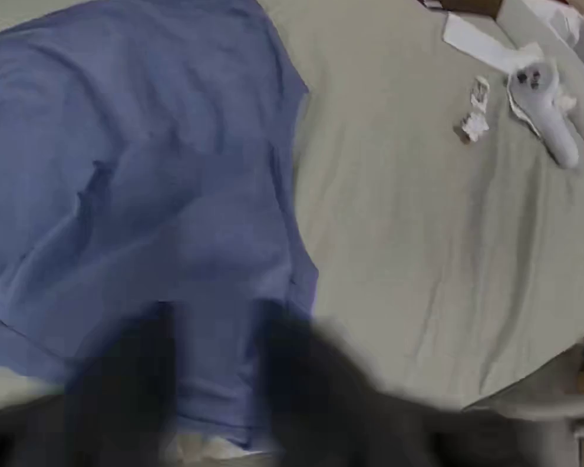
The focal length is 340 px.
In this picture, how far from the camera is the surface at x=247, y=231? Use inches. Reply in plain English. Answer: Along the camera's viewing axis, the surface at x=247, y=231 is 8.8 in out.
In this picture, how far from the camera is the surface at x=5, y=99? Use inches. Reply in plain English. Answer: Along the camera's viewing axis, the surface at x=5, y=99 is 10.0 in out.
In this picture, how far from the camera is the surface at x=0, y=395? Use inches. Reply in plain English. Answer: Along the camera's viewing axis, the surface at x=0, y=395 is 6.1 in out.
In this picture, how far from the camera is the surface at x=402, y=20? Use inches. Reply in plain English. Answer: Along the camera's viewing axis, the surface at x=402, y=20 is 14.4 in out.
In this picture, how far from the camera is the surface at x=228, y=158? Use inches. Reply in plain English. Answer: Along the camera's viewing axis, the surface at x=228, y=158 is 9.9 in out.
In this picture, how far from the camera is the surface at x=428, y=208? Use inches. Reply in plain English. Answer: Along the camera's viewing axis, the surface at x=428, y=208 is 9.9 in out.
